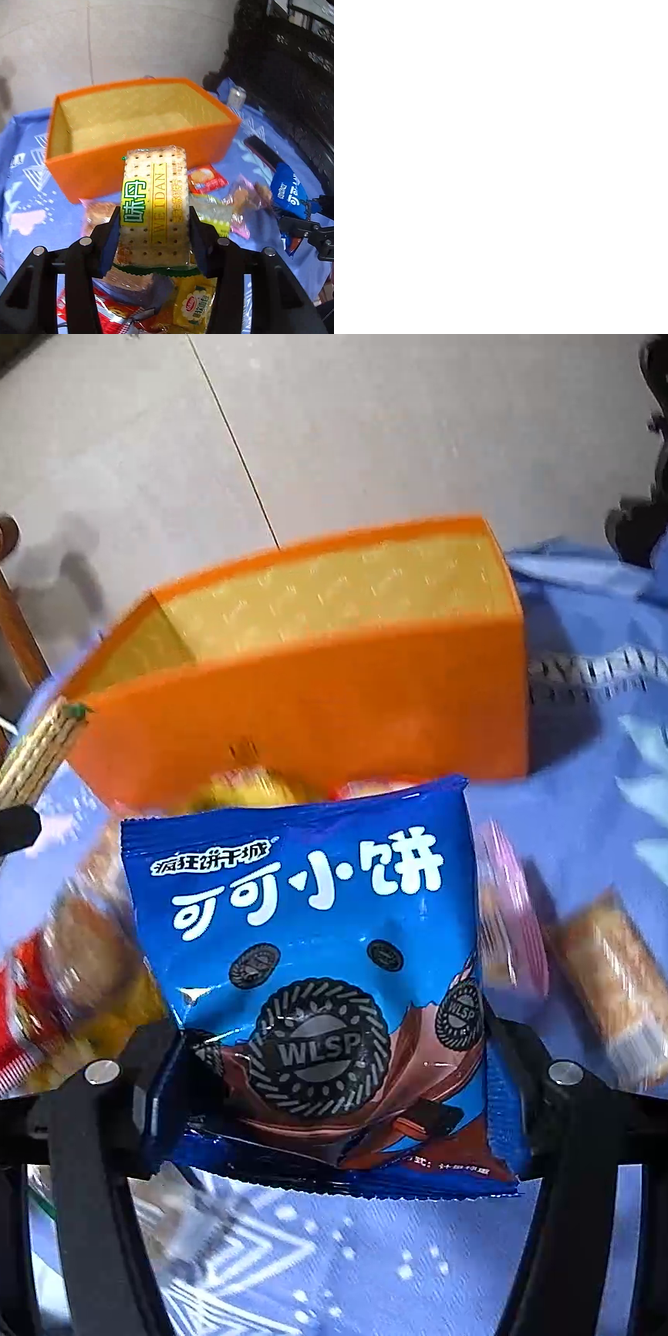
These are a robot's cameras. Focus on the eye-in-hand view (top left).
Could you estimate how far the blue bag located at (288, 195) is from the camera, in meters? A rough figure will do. Roughly 0.14 m.
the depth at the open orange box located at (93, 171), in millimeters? It's roughly 206 mm from the lens.
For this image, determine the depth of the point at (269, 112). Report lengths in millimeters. 473 mm from the camera.
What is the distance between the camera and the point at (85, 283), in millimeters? 45 mm.
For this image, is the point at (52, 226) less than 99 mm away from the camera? Nope
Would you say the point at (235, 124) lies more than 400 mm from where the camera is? Nope
